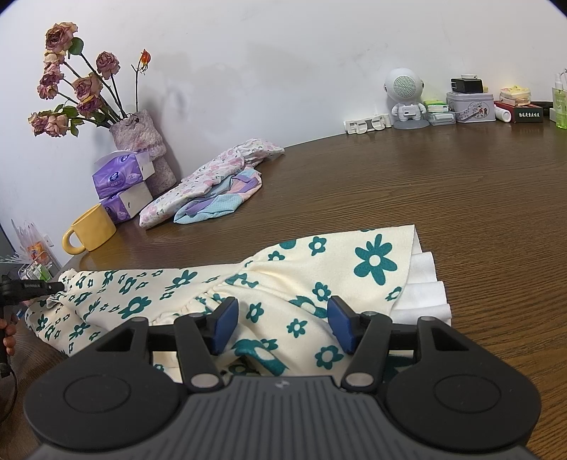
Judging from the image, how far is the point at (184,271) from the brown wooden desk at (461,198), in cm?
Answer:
30.2 cm
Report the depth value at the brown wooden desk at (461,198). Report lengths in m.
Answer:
0.228 m
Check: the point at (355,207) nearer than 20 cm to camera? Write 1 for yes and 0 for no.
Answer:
0
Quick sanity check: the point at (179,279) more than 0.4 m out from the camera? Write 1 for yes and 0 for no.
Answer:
0
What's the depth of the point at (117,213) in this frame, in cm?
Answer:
55.3 cm
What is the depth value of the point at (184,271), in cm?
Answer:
26.8 cm
